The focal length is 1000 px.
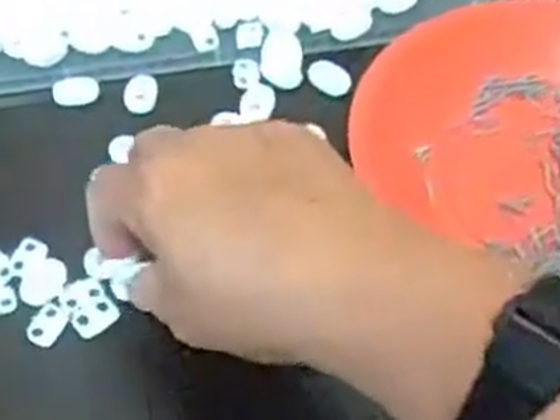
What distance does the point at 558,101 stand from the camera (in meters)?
0.503

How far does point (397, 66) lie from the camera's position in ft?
1.537

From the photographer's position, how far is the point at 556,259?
1.427 feet

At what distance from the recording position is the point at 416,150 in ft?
1.528

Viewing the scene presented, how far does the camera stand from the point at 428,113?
480 mm

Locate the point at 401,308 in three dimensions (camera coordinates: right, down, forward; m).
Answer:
(0.036, 0.029, 0.309)

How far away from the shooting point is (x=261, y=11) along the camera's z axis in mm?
509

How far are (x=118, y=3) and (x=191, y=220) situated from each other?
21.0cm

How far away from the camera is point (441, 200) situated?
0.458m

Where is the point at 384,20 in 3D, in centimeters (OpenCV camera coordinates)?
(5.2, -9.6, 51.7)

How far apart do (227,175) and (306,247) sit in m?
0.036

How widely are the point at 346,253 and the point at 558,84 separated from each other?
23.3cm

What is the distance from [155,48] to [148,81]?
0.021 m

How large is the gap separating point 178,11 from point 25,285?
17.2 cm

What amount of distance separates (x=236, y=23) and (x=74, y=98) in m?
0.091

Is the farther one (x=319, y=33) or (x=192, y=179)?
(x=319, y=33)

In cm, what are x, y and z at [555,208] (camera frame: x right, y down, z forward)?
(11.8, -0.1, 45.3)

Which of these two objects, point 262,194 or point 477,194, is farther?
point 477,194

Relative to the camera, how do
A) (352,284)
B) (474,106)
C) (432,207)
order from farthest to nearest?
(474,106), (432,207), (352,284)

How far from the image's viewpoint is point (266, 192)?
1.074ft

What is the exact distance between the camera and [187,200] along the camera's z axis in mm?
332

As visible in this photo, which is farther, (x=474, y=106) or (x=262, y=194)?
(x=474, y=106)

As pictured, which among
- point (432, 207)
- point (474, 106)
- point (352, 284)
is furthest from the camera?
point (474, 106)
